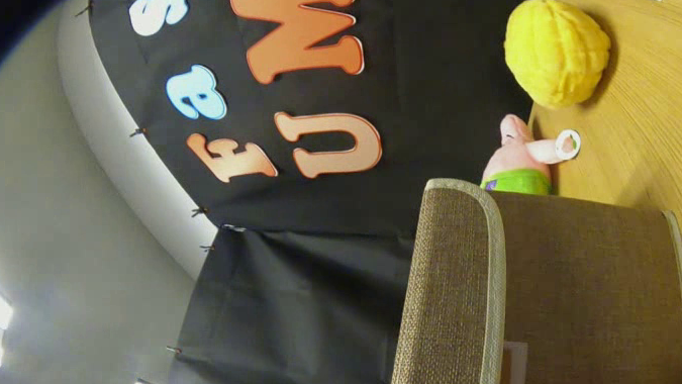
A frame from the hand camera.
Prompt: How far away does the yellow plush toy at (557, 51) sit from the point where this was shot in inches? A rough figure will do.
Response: 10 in

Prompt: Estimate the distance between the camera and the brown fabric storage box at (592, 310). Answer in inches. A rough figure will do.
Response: 5 in

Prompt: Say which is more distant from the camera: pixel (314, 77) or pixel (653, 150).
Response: pixel (314, 77)

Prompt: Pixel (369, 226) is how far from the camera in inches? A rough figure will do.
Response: 49 in

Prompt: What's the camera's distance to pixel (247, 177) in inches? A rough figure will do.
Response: 48 in

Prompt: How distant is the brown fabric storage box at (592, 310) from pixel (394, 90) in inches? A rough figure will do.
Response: 29 in

